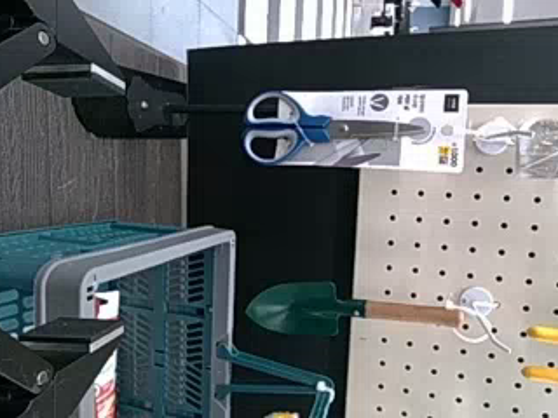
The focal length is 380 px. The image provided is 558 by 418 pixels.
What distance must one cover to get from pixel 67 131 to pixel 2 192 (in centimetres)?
9.3

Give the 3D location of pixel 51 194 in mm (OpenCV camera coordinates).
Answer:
(-234, -15, 396)

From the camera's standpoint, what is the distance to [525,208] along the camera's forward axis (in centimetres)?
38.5

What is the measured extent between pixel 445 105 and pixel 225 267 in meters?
0.277

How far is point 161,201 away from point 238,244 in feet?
0.476

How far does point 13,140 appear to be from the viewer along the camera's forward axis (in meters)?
0.356

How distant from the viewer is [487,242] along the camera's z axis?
39.9 cm

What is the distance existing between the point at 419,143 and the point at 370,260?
0.513 feet

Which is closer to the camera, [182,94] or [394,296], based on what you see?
[394,296]

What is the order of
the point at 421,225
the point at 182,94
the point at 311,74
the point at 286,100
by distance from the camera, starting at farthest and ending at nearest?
1. the point at 182,94
2. the point at 311,74
3. the point at 421,225
4. the point at 286,100

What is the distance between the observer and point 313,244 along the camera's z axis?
0.463m

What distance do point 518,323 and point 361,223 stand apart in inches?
7.84

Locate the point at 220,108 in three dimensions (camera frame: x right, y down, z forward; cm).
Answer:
(-6.7, -11.6, 44.0)

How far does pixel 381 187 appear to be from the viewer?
0.429 m

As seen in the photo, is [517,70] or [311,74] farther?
[311,74]

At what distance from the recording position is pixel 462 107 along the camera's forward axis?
1.105 feet

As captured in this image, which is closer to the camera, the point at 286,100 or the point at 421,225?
the point at 286,100

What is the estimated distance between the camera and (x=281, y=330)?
1.289ft

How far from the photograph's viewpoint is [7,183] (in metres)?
0.354

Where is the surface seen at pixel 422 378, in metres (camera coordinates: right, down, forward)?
(0.168, 0.199, 0.432)

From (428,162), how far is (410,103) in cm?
5.9

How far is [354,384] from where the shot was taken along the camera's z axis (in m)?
0.458

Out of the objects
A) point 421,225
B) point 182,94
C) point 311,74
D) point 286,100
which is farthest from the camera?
point 182,94
